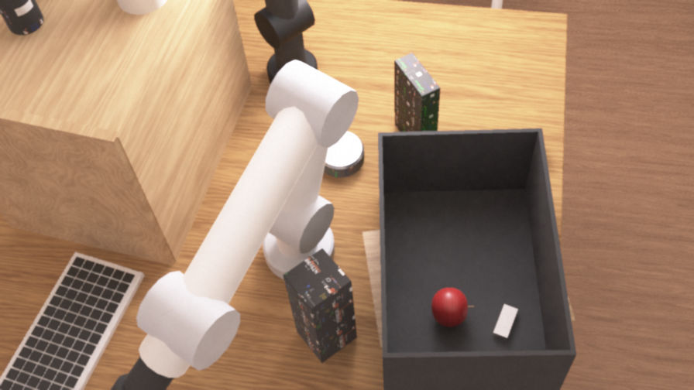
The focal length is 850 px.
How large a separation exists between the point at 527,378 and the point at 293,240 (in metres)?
0.399

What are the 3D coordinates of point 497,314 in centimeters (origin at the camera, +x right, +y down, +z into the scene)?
(24.1, 19.1, 135.0)

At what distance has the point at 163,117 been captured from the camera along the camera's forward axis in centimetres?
126.6

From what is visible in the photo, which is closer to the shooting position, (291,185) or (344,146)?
(291,185)

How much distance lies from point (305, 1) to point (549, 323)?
690 mm

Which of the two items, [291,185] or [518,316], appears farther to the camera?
[518,316]

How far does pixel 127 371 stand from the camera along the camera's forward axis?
133.3cm

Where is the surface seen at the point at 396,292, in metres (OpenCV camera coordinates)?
(0.080, 0.159, 1.380)

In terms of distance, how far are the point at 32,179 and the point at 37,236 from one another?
208 millimetres

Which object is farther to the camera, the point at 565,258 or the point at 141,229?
the point at 565,258

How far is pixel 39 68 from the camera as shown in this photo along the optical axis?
121.2cm

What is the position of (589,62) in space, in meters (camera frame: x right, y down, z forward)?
(0.742, -0.406, 2.583)

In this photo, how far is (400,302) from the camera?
1.369m

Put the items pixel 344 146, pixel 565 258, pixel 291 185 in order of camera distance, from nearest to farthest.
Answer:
pixel 291 185 < pixel 344 146 < pixel 565 258

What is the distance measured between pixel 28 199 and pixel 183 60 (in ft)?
1.142

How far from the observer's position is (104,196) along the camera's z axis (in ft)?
4.210

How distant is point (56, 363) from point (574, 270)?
1369 mm

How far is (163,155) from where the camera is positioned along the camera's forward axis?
50.95 inches

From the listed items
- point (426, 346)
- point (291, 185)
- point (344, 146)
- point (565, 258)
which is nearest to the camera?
point (291, 185)

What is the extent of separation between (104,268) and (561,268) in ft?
2.446

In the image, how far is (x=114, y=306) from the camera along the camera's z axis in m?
1.376

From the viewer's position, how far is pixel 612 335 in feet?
6.902

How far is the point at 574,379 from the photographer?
2.048 meters
